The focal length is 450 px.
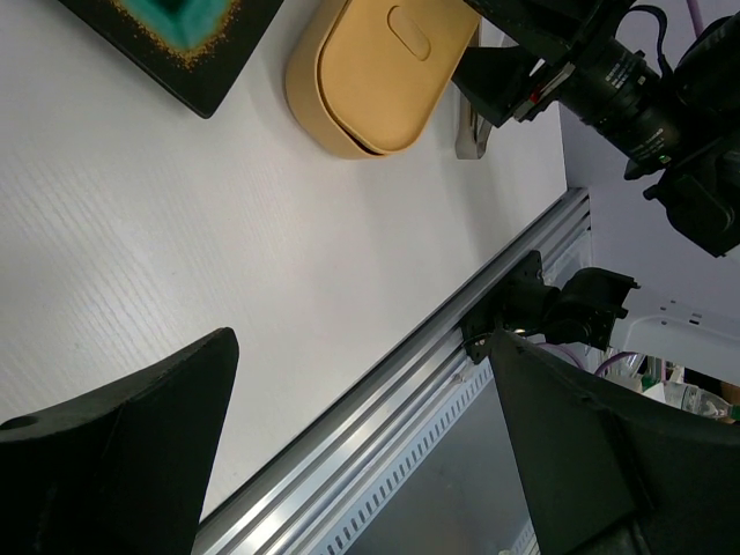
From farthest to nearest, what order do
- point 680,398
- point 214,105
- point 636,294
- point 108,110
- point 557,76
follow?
point 680,398 → point 636,294 → point 557,76 → point 214,105 → point 108,110

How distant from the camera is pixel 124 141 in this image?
0.263 metres

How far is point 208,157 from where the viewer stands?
0.300m

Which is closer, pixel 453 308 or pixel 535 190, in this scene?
pixel 453 308

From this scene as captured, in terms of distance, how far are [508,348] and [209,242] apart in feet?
0.774

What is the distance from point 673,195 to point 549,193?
13.32 inches

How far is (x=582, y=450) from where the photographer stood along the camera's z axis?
3.41 inches

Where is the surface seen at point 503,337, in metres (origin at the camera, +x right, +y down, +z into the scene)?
(0.040, 0.017, 0.138)

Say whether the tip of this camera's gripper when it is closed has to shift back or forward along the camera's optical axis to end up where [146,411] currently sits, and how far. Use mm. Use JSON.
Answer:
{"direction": "back", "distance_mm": 62}

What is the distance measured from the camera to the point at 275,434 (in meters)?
0.367

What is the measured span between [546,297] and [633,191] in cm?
32.8

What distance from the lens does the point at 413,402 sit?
1.620 feet

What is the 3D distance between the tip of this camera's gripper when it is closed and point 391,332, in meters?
0.306

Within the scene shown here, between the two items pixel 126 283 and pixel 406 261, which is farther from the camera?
pixel 406 261

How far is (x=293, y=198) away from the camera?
35.1 cm

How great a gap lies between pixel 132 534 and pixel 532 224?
66.4 centimetres

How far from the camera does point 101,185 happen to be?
0.257m

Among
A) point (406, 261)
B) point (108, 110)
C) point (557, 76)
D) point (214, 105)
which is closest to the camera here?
point (108, 110)

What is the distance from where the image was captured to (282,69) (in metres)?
0.331

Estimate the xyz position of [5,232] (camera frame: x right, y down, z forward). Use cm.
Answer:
(-18.8, -2.5, 22.9)

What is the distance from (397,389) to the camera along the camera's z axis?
0.469m

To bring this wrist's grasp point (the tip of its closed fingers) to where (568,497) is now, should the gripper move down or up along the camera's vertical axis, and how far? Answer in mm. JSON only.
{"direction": "down", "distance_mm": 25}

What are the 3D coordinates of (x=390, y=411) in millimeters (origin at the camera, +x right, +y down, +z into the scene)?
(19, 134, 466)

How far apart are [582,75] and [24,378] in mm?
401

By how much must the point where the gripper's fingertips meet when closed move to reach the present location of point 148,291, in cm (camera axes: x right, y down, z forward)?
(-13.9, -1.3, 13.3)

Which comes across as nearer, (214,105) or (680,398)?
(214,105)

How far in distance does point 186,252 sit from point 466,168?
333mm
